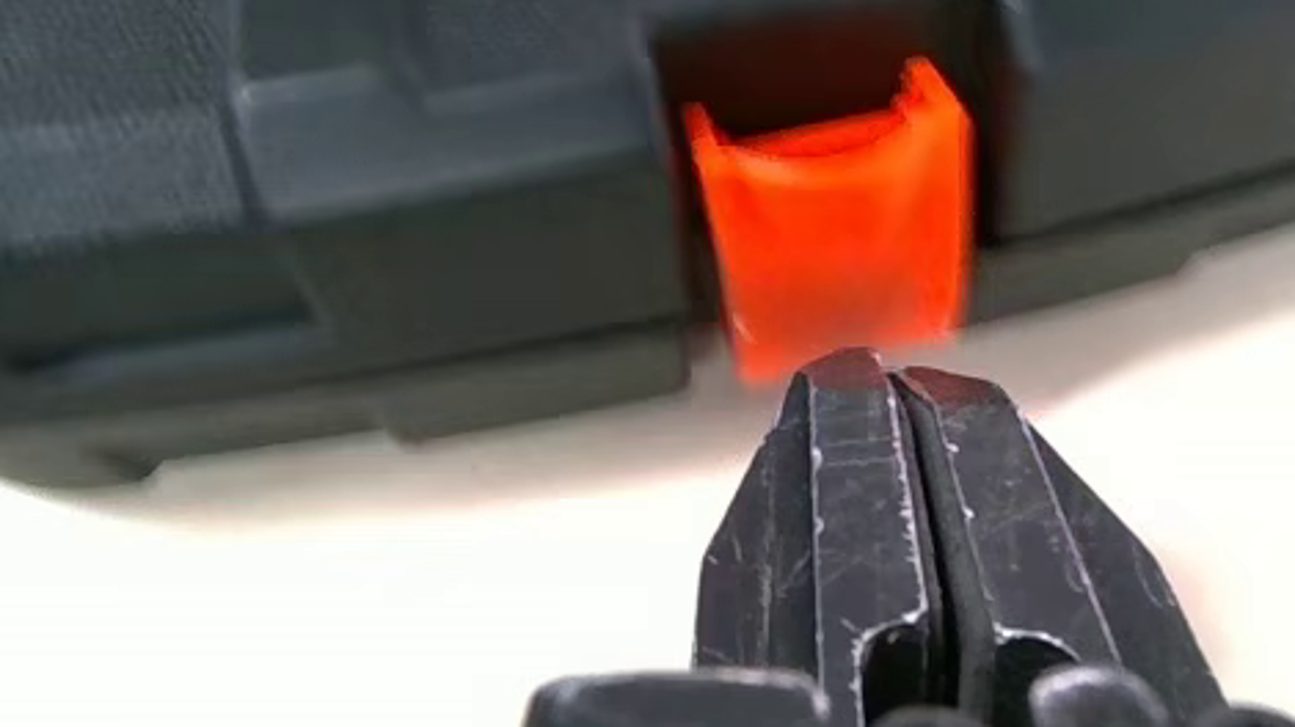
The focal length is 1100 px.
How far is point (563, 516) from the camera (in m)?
0.140
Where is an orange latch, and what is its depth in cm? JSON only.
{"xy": [838, 221], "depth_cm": 10.8}
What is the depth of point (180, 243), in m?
0.095
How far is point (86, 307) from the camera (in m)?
0.101
